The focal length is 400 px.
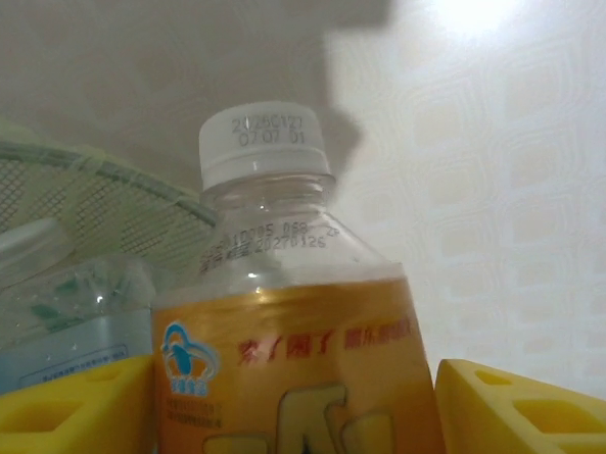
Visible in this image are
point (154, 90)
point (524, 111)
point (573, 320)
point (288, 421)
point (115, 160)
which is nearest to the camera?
point (288, 421)

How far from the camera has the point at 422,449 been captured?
0.08 meters

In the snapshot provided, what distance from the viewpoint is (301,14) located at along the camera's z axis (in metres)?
0.20

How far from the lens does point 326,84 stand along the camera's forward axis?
22.1 centimetres

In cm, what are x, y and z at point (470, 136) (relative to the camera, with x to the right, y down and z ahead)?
(9.5, -5.2, 22.8)

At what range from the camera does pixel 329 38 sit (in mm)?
204

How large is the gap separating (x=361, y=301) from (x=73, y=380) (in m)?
0.06

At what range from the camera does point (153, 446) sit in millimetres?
88

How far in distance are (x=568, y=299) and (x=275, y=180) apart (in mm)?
302

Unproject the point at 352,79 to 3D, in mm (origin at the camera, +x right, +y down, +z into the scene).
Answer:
(27, -80, 217)

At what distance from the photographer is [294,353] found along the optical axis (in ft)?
0.24

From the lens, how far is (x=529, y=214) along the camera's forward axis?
0.846 ft

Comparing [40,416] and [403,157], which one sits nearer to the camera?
[40,416]

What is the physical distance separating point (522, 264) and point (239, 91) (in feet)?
0.75

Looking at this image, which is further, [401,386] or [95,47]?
[95,47]

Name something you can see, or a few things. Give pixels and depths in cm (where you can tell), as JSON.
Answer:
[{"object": "orange-label bottle", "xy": [287, 282], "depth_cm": 7.6}, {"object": "clear bottle", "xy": [32, 292]}]

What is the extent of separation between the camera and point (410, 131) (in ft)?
0.76

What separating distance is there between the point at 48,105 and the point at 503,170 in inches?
11.52
